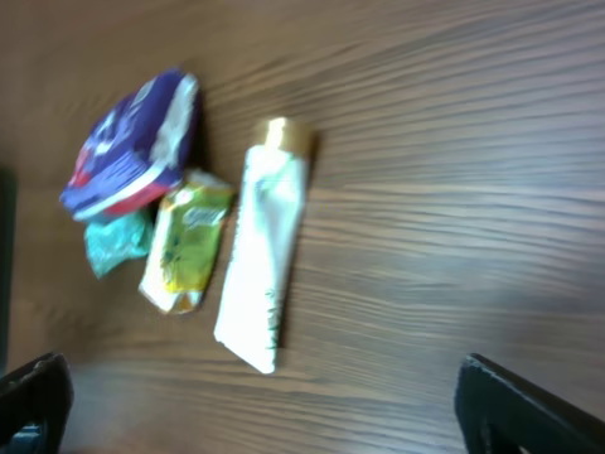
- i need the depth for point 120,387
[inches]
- About 18.2 inches.
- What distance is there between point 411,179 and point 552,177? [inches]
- About 3.6 inches.
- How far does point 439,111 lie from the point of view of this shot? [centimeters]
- About 32.0 centimeters.
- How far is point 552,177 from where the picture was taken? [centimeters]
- About 28.7 centimeters.
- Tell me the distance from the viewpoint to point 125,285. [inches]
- About 18.3 inches.
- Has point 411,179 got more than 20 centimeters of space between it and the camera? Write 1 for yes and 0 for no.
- 1
